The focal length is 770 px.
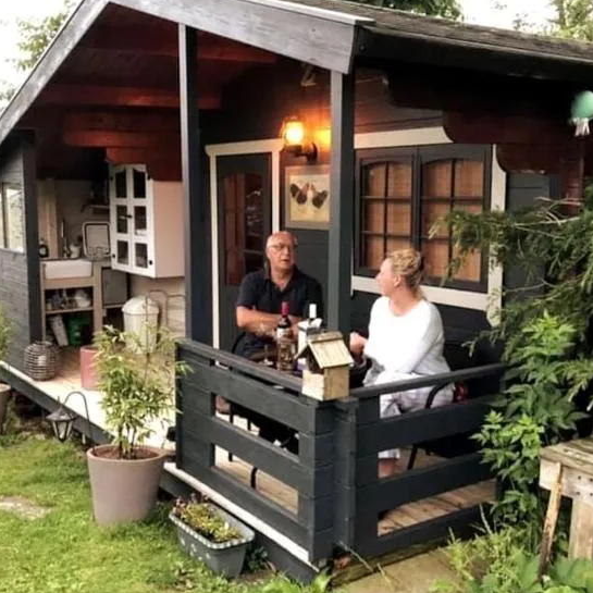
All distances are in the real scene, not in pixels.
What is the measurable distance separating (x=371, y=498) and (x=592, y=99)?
1828mm

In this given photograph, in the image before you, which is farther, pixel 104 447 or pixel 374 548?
pixel 104 447

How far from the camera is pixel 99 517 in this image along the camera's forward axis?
372 cm

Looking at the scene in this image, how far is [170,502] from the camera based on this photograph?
4.06 m

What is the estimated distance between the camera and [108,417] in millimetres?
3546

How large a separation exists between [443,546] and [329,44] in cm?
197

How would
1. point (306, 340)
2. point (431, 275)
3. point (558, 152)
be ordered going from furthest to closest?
point (431, 275) → point (558, 152) → point (306, 340)

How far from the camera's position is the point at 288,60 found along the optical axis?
16.6 feet

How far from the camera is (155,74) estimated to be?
16.4 feet

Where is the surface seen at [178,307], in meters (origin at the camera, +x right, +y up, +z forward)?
(-1.08, -0.10, 7.11)

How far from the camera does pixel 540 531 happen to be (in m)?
2.80

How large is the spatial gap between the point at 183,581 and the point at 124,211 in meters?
4.50

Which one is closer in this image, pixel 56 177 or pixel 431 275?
pixel 431 275

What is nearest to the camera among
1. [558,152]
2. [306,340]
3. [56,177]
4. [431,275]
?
[306,340]

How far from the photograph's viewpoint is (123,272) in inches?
296

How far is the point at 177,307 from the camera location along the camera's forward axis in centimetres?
711

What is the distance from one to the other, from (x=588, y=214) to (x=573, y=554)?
1.13 meters

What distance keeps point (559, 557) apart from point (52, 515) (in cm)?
257

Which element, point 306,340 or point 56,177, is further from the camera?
point 56,177

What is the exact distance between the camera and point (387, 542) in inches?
114

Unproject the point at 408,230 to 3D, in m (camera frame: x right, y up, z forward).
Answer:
(0.65, 0.38, 4.44)

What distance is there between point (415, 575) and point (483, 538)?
1.03 feet

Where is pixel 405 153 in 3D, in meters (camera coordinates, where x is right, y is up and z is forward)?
(0.62, 0.81, 4.39)
